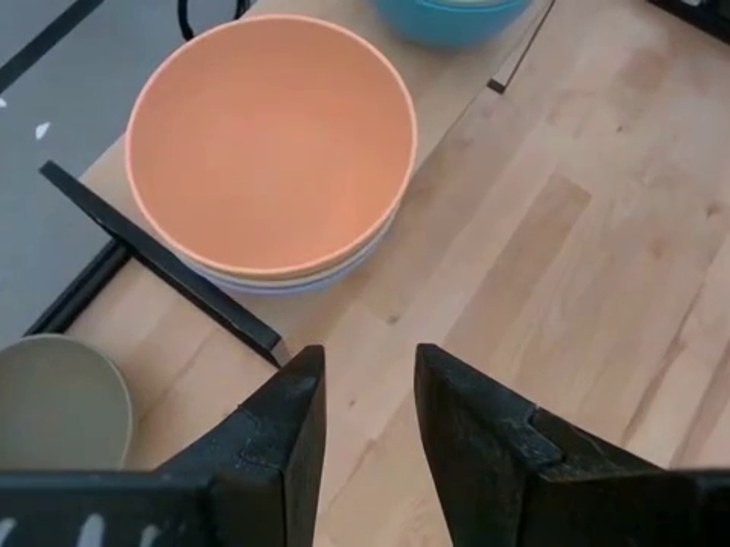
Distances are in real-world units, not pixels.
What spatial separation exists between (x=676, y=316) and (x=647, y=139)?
20.8 cm

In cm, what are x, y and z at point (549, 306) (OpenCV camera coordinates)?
(18.7, 3.3, 51.3)

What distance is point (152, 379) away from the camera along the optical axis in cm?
45.3

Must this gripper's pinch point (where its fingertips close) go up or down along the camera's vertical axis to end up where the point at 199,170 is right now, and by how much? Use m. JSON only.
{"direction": "up", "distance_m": 0.079}

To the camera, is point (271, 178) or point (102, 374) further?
point (102, 374)

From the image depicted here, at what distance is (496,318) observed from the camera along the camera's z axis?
504mm

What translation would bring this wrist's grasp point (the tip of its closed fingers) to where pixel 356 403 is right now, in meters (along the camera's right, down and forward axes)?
(-0.012, 0.103, 0.356)

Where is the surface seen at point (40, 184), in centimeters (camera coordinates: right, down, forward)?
(-95.1, -26.1, 137.2)

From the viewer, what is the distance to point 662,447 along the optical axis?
48.3 cm

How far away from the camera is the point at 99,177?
0.348 metres

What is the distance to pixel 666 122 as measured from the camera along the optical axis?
593 millimetres

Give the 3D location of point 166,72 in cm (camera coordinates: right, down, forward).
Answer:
(-10.7, -10.8, 25.7)

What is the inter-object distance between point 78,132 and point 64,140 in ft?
0.150

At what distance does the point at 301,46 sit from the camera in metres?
0.276

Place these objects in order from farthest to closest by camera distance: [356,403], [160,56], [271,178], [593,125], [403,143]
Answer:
[160,56], [593,125], [356,403], [271,178], [403,143]

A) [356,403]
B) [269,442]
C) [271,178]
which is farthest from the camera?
[356,403]

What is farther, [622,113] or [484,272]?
[622,113]

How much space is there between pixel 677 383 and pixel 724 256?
156 mm

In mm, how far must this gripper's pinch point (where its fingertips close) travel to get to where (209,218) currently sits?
186

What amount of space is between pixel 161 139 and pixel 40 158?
1446 mm

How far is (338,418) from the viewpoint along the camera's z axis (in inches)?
18.10

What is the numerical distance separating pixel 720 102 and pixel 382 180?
55.1 centimetres

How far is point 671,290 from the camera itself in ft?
1.741

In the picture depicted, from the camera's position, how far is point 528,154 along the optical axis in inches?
22.16

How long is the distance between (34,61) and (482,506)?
6.234 feet

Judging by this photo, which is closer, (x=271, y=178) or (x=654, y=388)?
(x=271, y=178)

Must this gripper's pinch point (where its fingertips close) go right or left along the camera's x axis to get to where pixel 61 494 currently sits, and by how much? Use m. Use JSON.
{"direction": "left", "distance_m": 0.024}
